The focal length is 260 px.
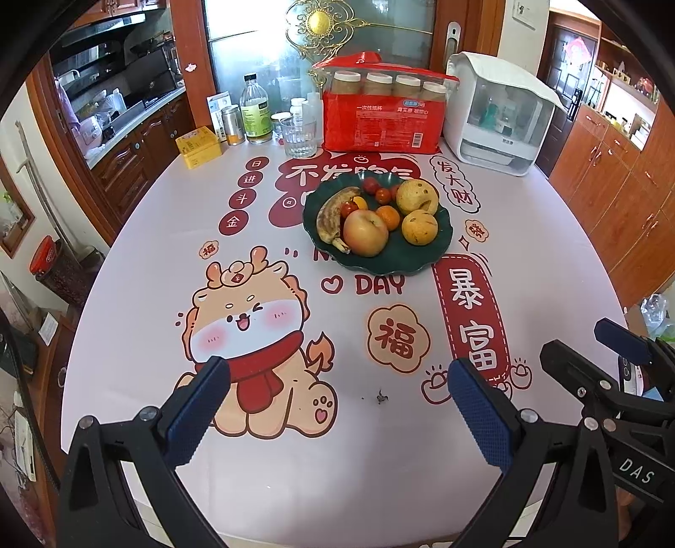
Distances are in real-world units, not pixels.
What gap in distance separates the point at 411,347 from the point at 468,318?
9.5 centimetres

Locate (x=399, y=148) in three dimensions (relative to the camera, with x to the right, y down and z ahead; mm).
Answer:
(150, -324, 539)

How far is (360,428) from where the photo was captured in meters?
0.250

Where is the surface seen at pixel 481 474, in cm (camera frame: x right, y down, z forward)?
(17.3, 22.4, 20.8)

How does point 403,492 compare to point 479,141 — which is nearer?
point 403,492

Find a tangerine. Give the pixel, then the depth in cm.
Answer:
(389,217), 37.0 cm

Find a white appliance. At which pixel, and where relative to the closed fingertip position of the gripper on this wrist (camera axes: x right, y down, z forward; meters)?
(498, 114), offset (0.386, -0.442, 0.293)

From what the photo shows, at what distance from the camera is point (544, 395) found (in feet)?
0.829

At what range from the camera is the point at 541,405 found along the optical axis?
0.246 metres

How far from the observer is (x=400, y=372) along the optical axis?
0.285 m

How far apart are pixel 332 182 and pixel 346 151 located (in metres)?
0.168

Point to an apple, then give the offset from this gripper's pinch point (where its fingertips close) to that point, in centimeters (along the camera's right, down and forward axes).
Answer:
[365,233], offset (3.9, -10.2, 19.9)

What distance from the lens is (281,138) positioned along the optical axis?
58.4cm

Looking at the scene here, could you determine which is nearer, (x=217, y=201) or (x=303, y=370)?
(x=303, y=370)

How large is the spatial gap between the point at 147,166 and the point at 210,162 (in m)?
1.166

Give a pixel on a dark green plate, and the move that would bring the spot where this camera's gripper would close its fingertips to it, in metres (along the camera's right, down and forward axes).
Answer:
[392, 264], offset (0.080, -0.065, 0.227)

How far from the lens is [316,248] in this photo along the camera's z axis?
0.386 m

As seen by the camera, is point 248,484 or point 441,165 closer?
point 248,484

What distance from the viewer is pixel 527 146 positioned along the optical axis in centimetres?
44.5

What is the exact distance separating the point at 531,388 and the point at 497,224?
313mm

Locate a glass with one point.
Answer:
[298, 135]

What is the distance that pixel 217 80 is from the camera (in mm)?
504

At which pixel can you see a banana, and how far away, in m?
(331,215), 0.370 m
